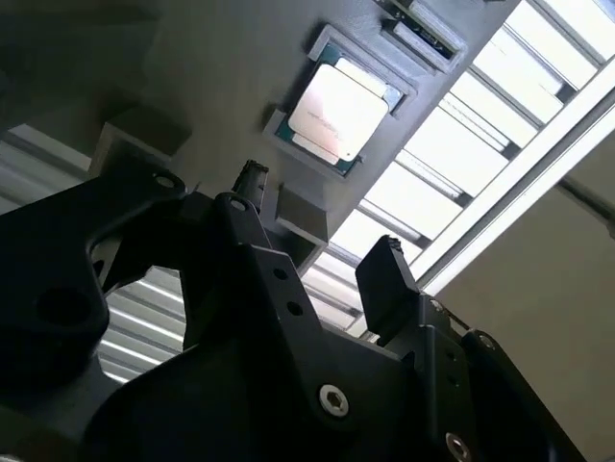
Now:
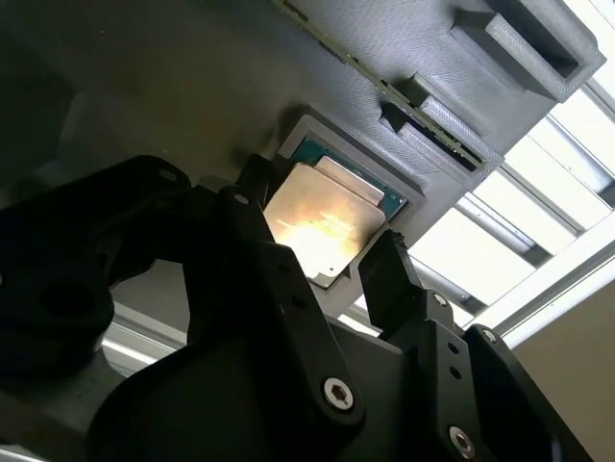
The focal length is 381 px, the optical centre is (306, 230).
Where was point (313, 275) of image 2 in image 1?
[334, 162]
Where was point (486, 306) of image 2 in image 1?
[473, 198]
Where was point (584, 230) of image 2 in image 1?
[544, 125]
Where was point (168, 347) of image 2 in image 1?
hidden
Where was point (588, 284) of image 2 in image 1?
[552, 173]
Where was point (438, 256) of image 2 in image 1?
[431, 152]
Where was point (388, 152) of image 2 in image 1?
[388, 58]
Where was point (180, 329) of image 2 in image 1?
hidden
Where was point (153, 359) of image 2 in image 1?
hidden
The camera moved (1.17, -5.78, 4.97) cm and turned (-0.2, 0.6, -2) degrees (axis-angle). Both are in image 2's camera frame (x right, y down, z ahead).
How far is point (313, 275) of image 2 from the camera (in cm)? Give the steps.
Same point in image 1: (334, 162)
Lens distortion: small
With the camera's turn undone = (334, 162) rotated by (0.2, -0.6, 2) degrees = (332, 162)
Disparity in y = 162 - 275 = -113 px
Pixels from centre = 162 - 230 = -68 px
Depth = (focal length * move down - pixels from centre * move ahead) / disparity = (381 * (-5.78) - (-68) * 4.97) / (-113) = (-2202.18 - (-337.96)) / (-113) = -1864.22 / (-113) = 16.5 cm
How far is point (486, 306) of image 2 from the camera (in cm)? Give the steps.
Same point in image 1: (473, 198)
Lens distortion: small
With the camera's turn undone = (473, 198) rotated by (0.2, -0.6, 2) degrees = (469, 203)
Disparity in y = 203 - 306 = -103 px
Pixels from centre = 203 - 230 = -27 px
Depth = (focal length * move down - pixels from centre * move ahead) / disparity = (381 * (-5.78) - (-27) * 4.97) / (-103) = (-2202.18 - (-134.19)) / (-103) = -2067.99 / (-103) = 20.1 cm
